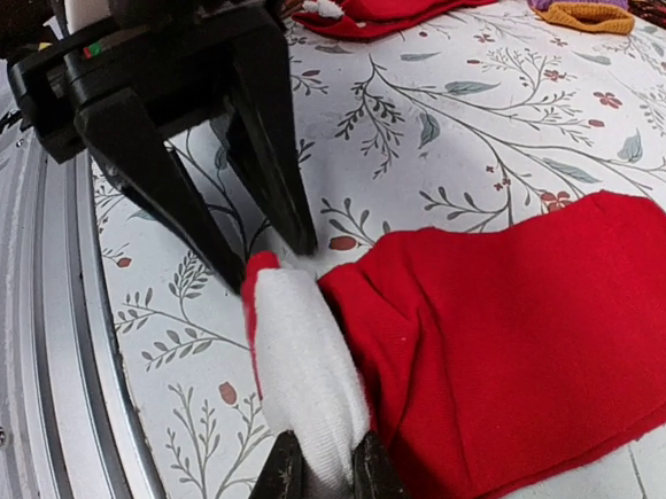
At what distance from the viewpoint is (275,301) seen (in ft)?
0.320

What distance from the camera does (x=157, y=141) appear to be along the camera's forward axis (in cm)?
10.3

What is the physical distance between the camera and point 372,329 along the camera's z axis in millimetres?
111

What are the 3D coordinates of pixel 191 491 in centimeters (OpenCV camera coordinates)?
(-4.6, 8.0, 10.6)

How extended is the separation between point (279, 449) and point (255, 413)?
0.043 metres

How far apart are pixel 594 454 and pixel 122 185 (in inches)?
7.44

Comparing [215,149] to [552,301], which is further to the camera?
[215,149]

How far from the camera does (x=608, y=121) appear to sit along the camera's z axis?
16.3 centimetres

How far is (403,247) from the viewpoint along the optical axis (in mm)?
131

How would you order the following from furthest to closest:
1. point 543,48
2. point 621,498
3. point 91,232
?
point 543,48, point 91,232, point 621,498

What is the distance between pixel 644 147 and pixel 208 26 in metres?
0.202

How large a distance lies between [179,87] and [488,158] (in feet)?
0.424

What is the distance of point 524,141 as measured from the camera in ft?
0.537

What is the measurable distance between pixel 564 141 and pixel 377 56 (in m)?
0.126

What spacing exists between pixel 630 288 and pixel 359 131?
139mm

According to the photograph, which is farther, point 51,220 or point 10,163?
point 10,163

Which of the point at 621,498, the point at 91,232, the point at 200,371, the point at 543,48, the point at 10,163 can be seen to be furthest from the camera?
the point at 10,163

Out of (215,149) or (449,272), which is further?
(215,149)

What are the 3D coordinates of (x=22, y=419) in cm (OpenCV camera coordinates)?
(-14.0, 7.7, 12.6)

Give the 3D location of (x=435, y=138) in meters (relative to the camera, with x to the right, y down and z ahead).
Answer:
(0.048, -0.052, 0.174)

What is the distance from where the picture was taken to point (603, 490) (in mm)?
83

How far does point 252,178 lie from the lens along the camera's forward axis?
155 mm

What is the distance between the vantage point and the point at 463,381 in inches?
4.16
